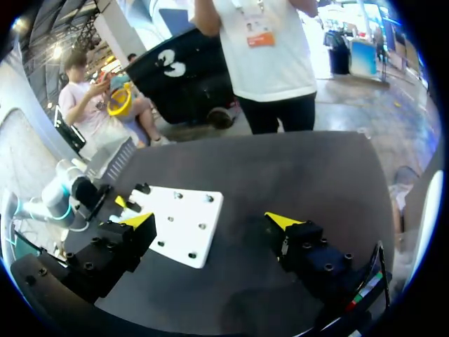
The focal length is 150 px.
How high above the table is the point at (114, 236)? 8.2 inches
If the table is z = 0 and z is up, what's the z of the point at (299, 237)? 6.2 inches
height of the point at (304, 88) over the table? 0.9 inches
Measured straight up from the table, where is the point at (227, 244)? 0.0 inches
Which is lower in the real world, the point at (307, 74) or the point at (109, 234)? The point at (307, 74)
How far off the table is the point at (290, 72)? 3.6 inches
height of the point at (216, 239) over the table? 0.0 inches
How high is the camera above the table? 10.0 inches
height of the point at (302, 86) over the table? 1.3 inches
